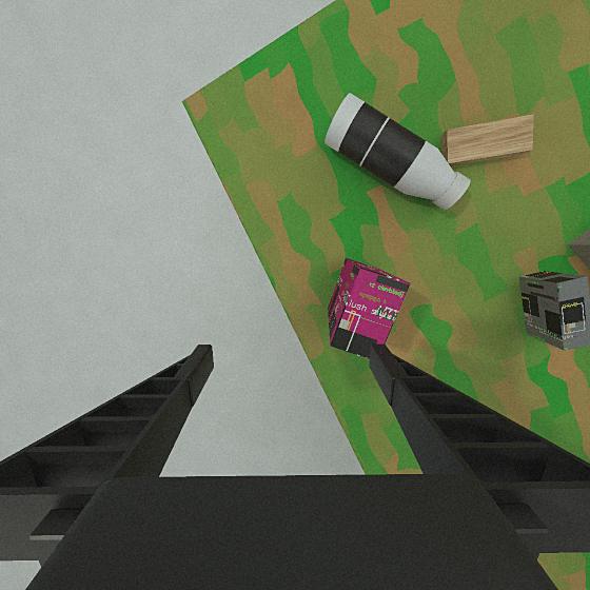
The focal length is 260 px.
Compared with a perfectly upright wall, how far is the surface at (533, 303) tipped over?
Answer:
0 degrees
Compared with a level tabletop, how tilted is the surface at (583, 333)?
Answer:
0 degrees
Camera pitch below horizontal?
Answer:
77 degrees
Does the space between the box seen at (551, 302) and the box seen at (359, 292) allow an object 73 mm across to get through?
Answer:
yes
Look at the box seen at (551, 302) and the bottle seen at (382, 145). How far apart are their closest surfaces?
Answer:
107 mm
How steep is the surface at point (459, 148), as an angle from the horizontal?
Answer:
0 degrees
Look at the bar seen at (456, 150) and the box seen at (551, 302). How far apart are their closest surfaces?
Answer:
114 mm
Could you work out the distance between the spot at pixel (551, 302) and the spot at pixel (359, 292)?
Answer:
194 mm
